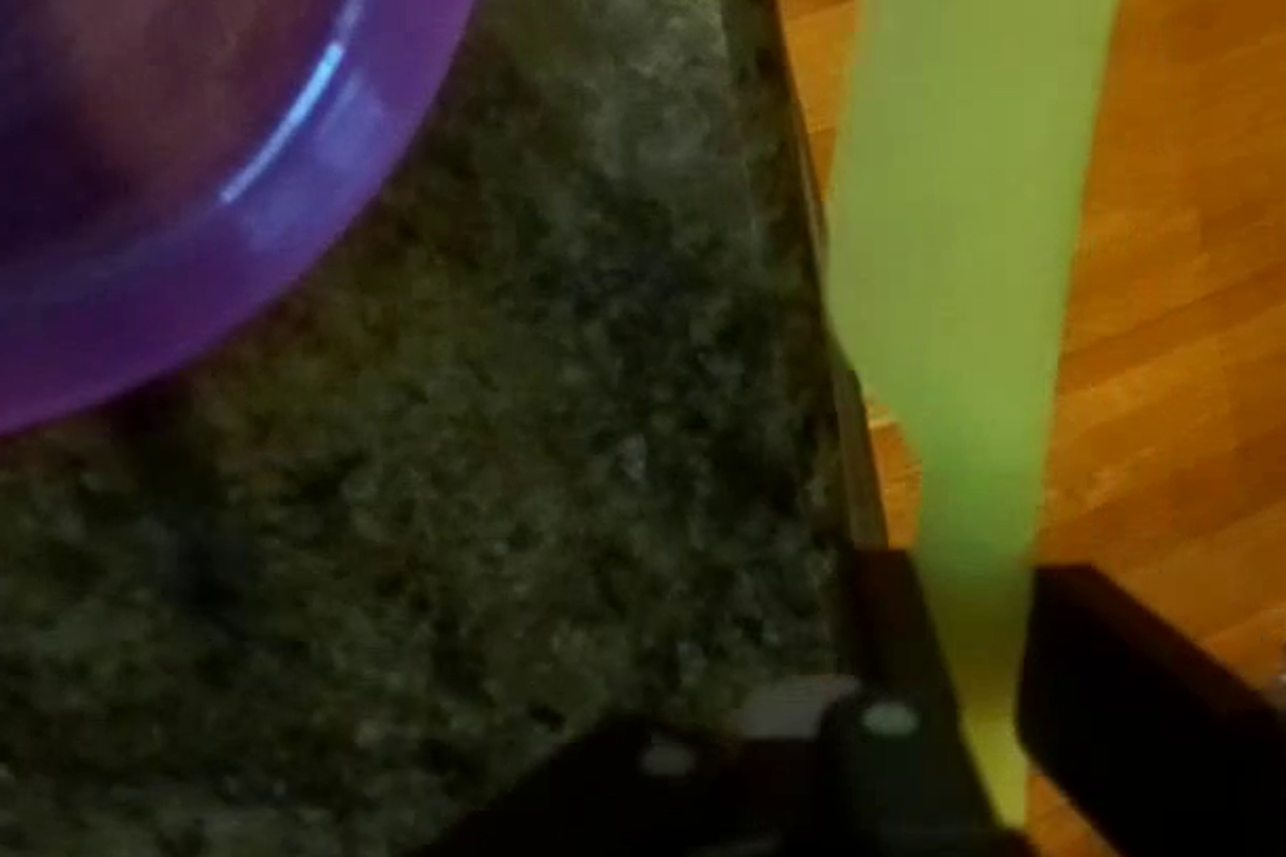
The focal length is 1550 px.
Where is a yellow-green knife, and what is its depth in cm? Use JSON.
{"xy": [990, 5], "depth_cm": 14.2}
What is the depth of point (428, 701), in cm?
30.7
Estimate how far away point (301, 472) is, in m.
0.276
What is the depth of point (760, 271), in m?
0.297
